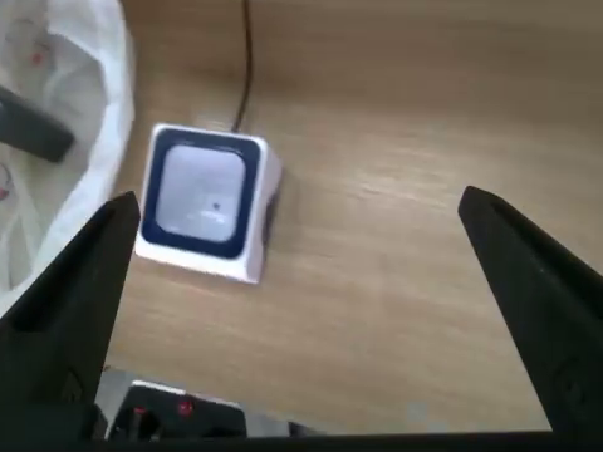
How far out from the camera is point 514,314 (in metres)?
0.10

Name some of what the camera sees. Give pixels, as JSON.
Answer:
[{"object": "bag", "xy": [53, 251]}, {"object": "scanner", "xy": [200, 200]}]

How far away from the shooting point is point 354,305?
32.1 cm

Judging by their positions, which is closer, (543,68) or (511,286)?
(511,286)

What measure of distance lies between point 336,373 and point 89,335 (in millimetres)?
257

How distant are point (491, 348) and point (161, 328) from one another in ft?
0.83

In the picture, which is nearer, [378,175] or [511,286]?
[511,286]

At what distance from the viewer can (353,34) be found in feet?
1.18

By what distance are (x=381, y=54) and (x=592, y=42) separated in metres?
0.16

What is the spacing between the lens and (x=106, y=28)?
1.053 feet

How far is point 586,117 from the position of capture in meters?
0.33

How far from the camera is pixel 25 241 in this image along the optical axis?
13.61 inches

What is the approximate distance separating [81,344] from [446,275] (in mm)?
286

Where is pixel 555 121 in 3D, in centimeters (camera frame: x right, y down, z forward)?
(19.5, -8.1, 33.3)

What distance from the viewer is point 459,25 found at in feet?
1.16

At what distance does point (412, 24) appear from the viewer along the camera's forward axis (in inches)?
14.07

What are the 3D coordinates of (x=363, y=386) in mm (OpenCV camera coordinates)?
(46, 119, 311)
